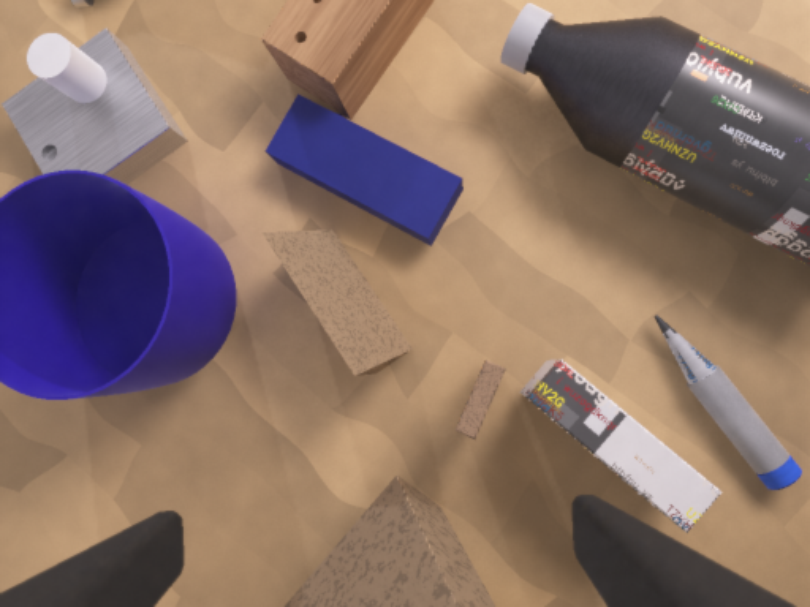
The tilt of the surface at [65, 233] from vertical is 3 degrees.
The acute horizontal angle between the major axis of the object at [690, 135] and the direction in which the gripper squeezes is 33 degrees.
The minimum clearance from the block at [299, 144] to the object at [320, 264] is 18 mm.
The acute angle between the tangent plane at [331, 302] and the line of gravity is 23 degrees.
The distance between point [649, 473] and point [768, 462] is 77 mm.
